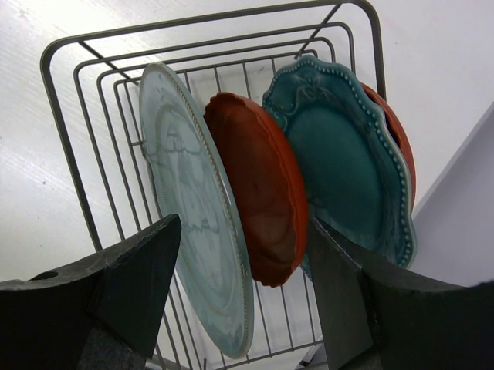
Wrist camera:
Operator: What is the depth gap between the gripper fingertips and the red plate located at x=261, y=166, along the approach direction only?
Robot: 10.0 centimetres forward.
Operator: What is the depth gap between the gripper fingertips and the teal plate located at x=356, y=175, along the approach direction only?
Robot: 7.1 centimetres forward.
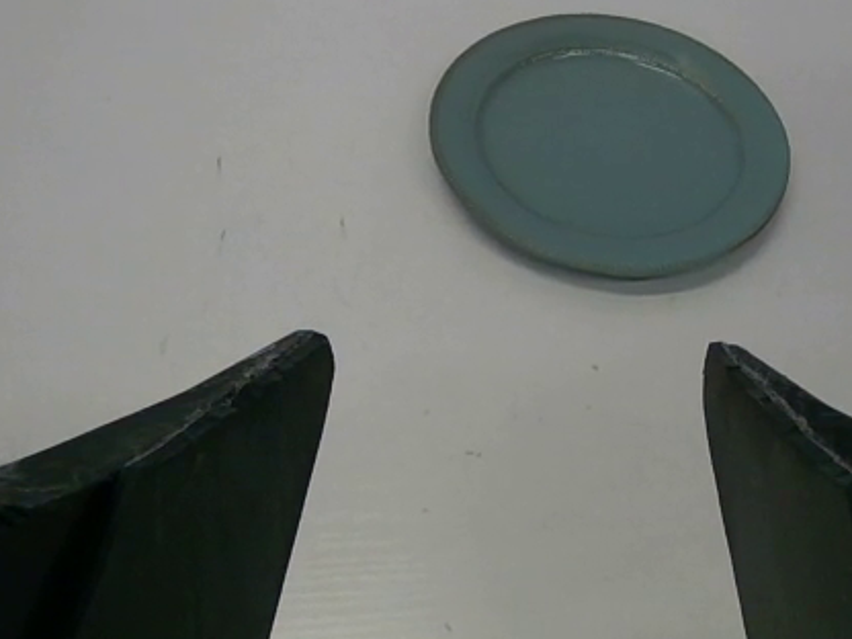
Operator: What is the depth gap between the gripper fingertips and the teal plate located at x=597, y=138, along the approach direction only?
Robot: 29.4 centimetres forward.
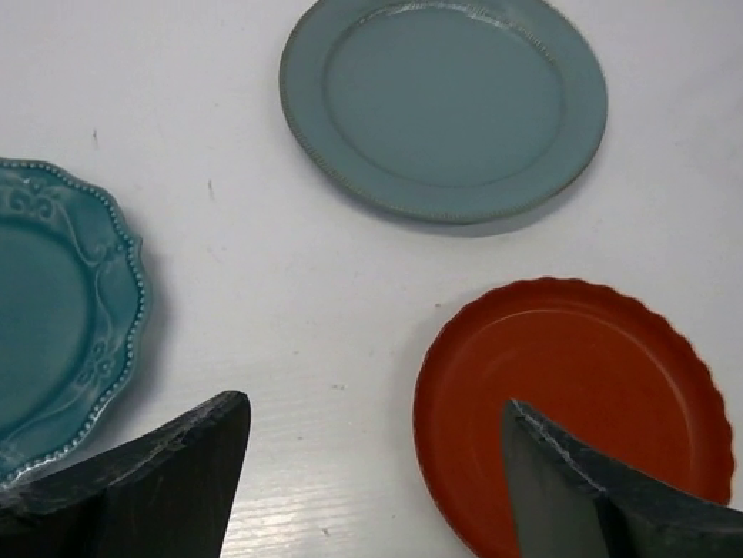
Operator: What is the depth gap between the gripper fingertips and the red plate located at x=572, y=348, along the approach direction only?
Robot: 12.4 centimetres forward.
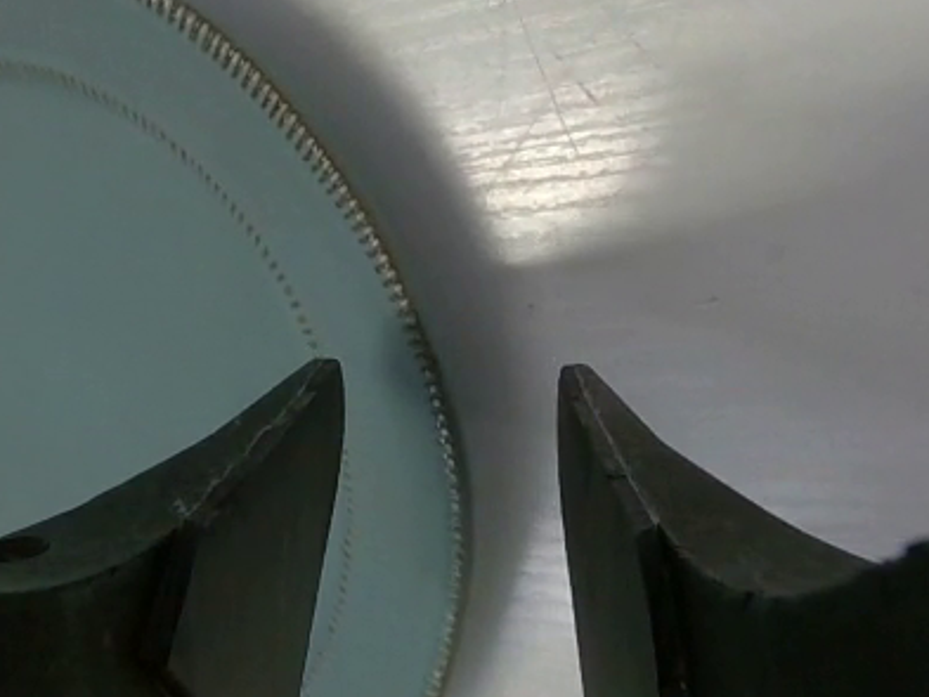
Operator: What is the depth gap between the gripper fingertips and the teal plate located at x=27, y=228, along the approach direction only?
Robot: 5.2 centimetres forward.
